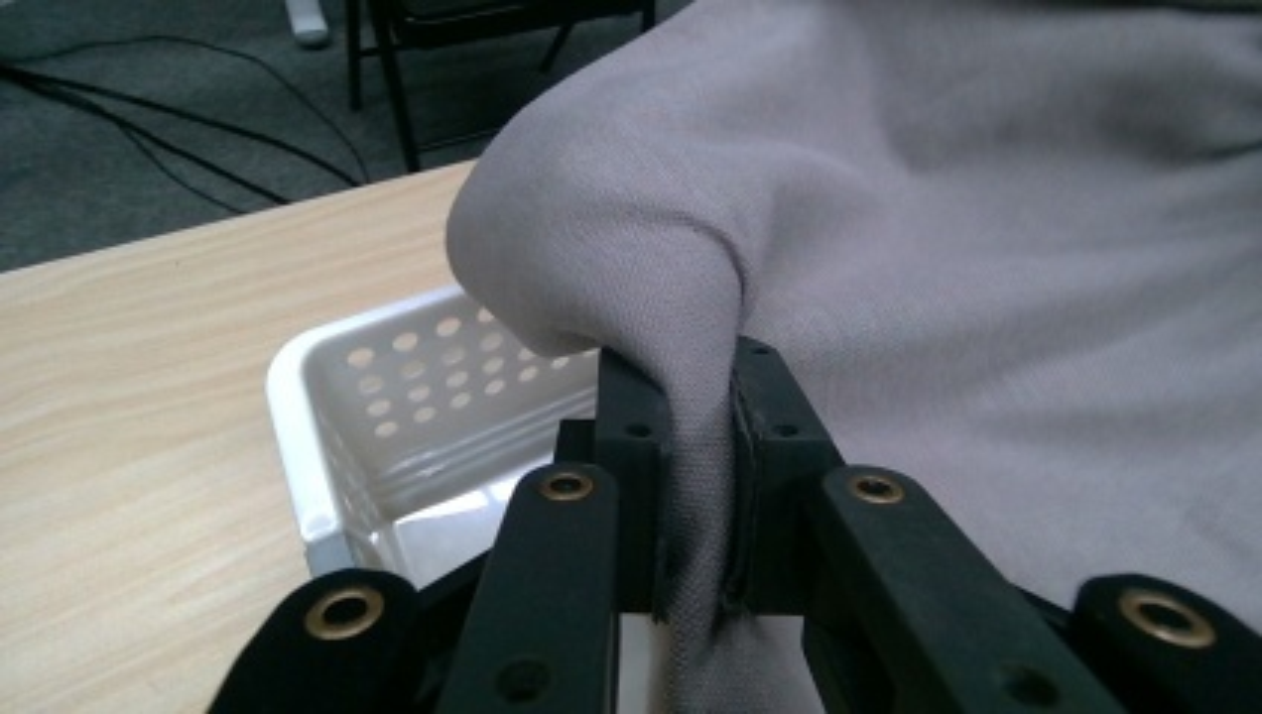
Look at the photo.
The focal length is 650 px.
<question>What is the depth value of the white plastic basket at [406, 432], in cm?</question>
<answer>25.5</answer>
